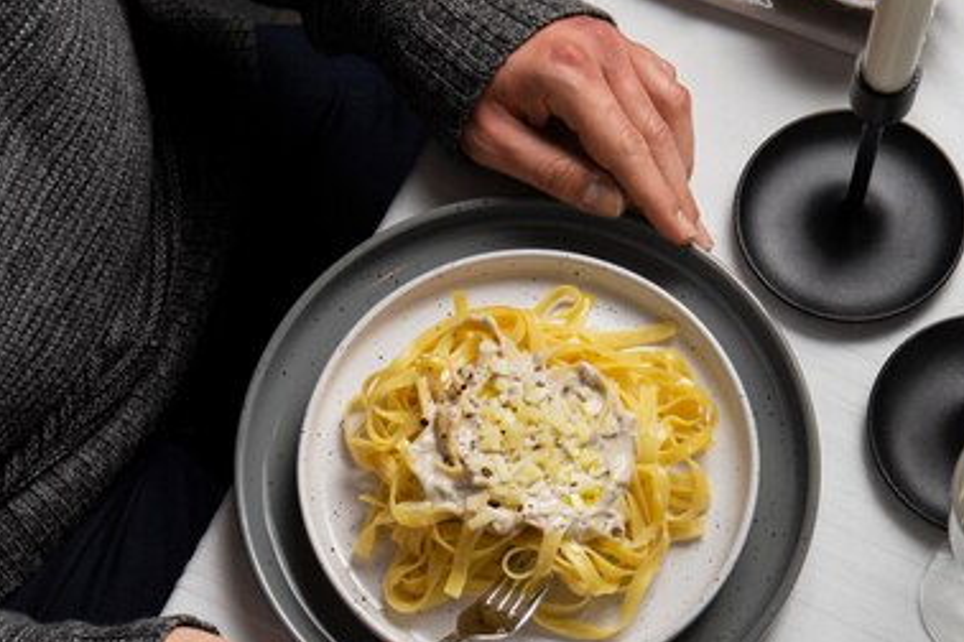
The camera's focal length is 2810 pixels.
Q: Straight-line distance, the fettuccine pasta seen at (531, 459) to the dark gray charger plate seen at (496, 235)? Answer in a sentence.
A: The real-world distance between the fettuccine pasta seen at (531, 459) and the dark gray charger plate seen at (496, 235) is approximately 0.16 m.
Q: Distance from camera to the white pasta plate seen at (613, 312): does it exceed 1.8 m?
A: No
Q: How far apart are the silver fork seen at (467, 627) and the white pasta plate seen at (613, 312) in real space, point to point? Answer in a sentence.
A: Between the silver fork seen at (467, 627) and the white pasta plate seen at (613, 312), the distance is 0.19 m.
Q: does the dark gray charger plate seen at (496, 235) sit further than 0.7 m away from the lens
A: Yes
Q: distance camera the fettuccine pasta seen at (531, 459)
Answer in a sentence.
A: From where the picture was taken, the fettuccine pasta seen at (531, 459) is about 1.35 m away.
